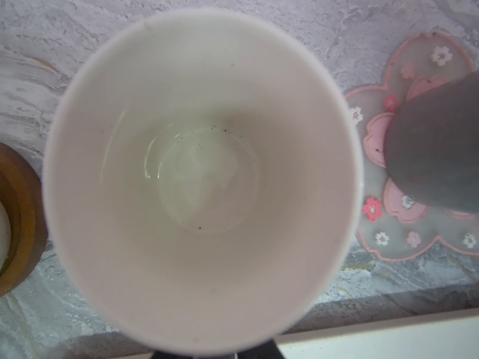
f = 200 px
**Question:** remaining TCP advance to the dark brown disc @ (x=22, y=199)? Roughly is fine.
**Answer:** Approximately 5 cm

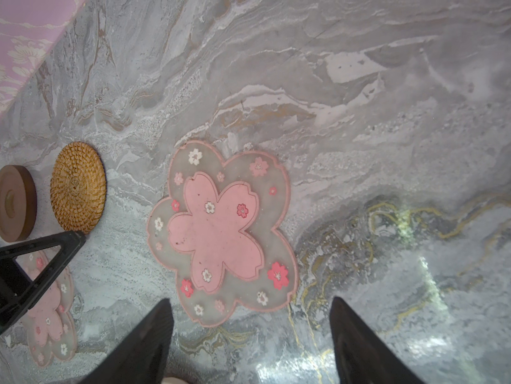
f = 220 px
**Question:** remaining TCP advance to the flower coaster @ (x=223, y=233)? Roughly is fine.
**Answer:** Approximately 9 cm

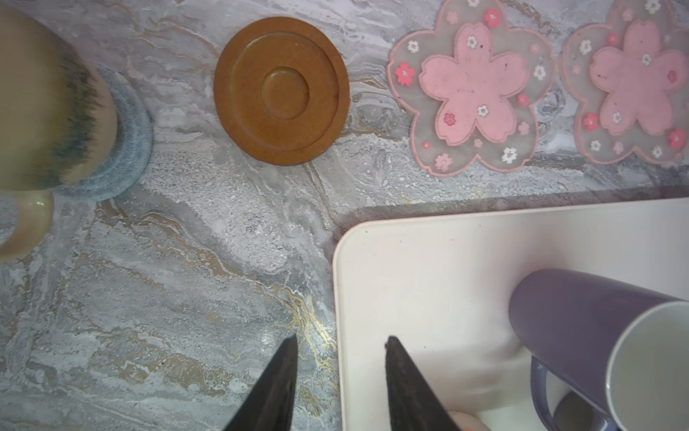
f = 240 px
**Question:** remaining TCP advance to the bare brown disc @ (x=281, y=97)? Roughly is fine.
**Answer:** Approximately 16 cm

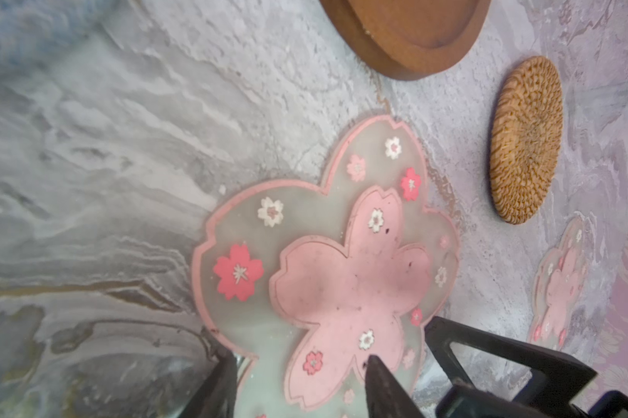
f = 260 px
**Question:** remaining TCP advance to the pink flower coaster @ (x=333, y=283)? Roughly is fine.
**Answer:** Approximately 3 cm

